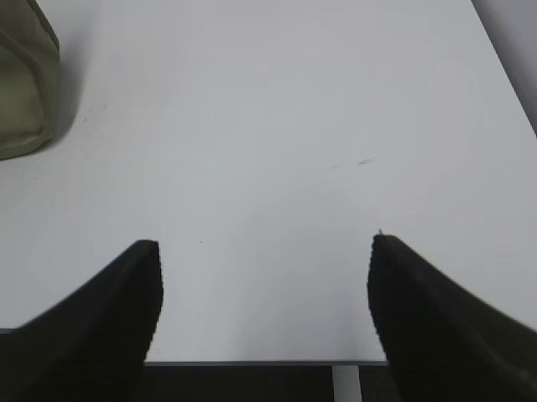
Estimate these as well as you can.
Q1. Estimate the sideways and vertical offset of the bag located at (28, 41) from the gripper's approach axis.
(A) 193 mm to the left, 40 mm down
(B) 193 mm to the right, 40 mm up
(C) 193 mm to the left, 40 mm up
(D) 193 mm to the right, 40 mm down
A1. C

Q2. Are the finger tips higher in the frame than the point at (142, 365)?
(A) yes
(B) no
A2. A

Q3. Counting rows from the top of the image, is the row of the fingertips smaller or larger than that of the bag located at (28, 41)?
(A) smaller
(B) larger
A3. B

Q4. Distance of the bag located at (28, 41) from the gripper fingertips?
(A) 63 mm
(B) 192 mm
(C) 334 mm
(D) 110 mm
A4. C

